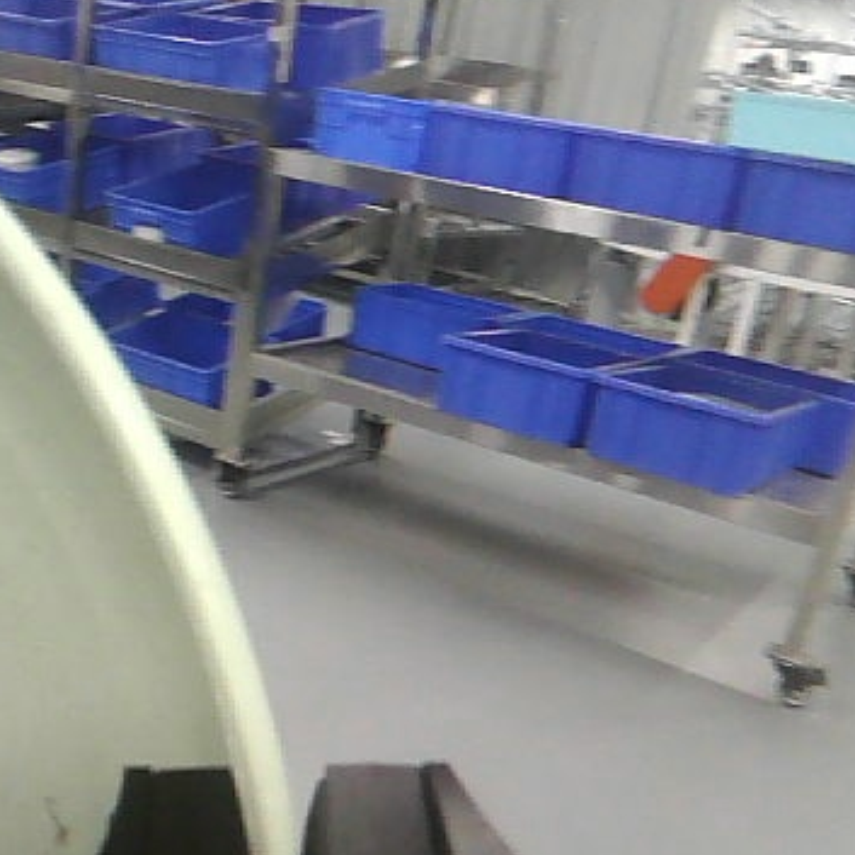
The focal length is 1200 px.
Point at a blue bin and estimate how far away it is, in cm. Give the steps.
Location: (710, 429)
Opposite edges: (596, 398), (797, 452)
Apparent size = √((797 - 596)² + (452 - 398)²) = 208 px
True size ≈ 42.8 cm
Depth = focal length · true size / apparent size = 1200 · 42.8 / 208 = 246.9 cm
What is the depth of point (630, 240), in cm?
239.4
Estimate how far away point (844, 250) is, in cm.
222.3
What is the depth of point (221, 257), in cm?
303.2
